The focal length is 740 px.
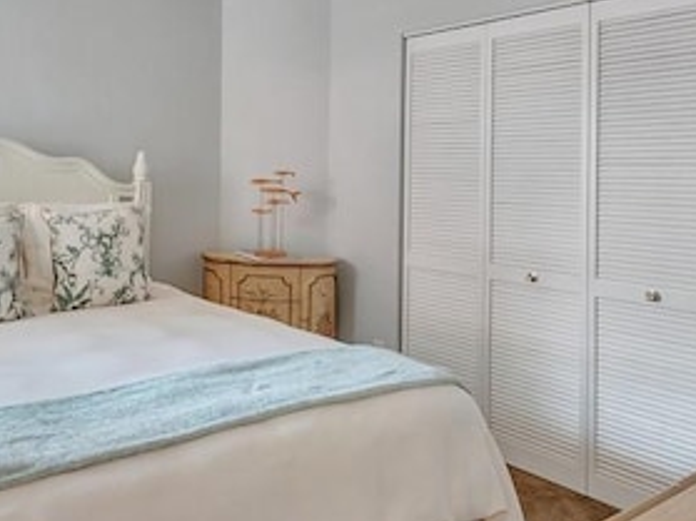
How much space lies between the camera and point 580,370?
3095 millimetres

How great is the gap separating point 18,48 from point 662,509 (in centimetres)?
308

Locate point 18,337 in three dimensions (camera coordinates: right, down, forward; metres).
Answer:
(-1.10, 0.26, 2.35)

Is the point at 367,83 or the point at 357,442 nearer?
the point at 357,442

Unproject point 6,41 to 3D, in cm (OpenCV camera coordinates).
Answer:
(-161, -103, 317)

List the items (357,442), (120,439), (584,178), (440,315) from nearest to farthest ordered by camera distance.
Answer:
(120,439)
(357,442)
(584,178)
(440,315)

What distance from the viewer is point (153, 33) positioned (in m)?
3.56

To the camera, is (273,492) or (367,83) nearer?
(273,492)

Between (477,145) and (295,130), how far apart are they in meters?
0.98

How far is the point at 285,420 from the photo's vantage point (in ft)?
5.81

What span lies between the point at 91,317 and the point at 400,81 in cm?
181

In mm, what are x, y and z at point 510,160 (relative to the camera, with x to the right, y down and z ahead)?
(634, -423, 3202)

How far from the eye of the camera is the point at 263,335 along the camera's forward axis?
8.32 ft

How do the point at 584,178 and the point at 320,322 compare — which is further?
the point at 320,322

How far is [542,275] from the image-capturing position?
10.4 ft

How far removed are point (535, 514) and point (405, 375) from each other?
120cm

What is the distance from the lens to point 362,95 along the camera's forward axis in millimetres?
3695

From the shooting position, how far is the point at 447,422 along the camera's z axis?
2.05 meters

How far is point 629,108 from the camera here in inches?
112

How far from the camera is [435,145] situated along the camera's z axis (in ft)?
11.3

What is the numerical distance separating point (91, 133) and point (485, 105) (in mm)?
1834

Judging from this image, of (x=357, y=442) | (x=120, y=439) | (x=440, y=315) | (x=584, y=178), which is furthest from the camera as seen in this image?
(x=440, y=315)

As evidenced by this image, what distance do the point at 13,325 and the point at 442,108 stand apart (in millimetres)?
2049
